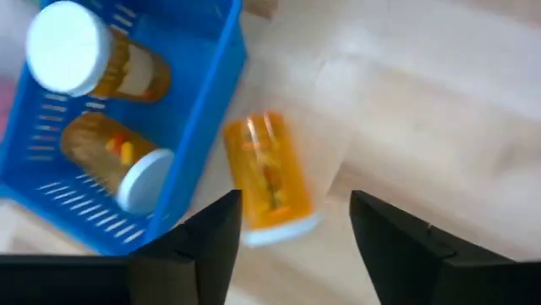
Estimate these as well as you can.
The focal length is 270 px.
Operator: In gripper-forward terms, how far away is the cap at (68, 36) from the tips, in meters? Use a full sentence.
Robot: The forward distance from the fingertips along the approach axis to the cap at (68, 36) is 0.052 meters.
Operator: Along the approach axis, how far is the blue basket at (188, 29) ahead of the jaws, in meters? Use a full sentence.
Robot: In the pointing direction, the distance still to close between the jaws and the blue basket at (188, 29) is 0.112 meters.
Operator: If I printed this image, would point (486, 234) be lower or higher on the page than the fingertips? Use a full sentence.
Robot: In the image, point (486, 234) appears lower than the fingertips.
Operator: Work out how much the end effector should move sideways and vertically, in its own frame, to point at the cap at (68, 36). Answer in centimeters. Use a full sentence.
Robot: Move the gripper 11.2 centimeters to the left and 6.3 centimeters up.
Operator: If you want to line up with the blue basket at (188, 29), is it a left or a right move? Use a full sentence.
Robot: Horizontally, the blue basket at (188, 29) is offset from the gripper to the left.
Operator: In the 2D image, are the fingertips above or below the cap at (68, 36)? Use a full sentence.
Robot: In the 2D image, the fingertips are below the cap at (68, 36).
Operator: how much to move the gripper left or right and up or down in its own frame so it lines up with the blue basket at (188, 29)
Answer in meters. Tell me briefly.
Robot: You'd move 0.068 meters to the left and 0.070 meters up.
